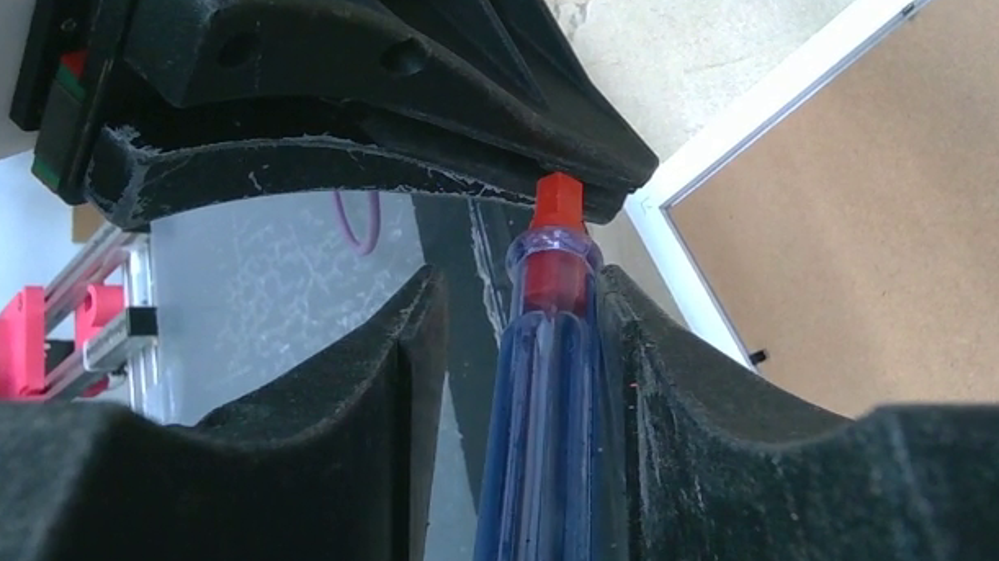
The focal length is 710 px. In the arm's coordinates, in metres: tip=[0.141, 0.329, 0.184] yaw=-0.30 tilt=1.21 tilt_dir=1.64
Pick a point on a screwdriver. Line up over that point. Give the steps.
Screwdriver: at (537, 543)
Where the gripper would land: (520, 275)
Offset right in the picture ≈ 0.024 m
Offset up in the picture ≈ -0.044 m
Picture right, in the arm's axes = (cos(yaw), sin(yaw)) = (cos(-0.30), sin(-0.30)) = (0.955, -0.296)
Picture up, in the arm's axes = (-sin(yaw), cos(yaw)) = (0.296, 0.955)
Move = offset right * picture right + offset up * picture up = 0.024 * (0.955, -0.296) + (-0.044) * (0.296, 0.955) = (0.010, -0.049) m
New position = tip + move = (0.141, 0.329) + (0.010, -0.049) = (0.151, 0.280) m
Distance to move = sqrt(0.010^2 + (-0.049)^2) = 0.050 m
Already lined up (within 0.02 m)? 0.050 >= 0.02, so no
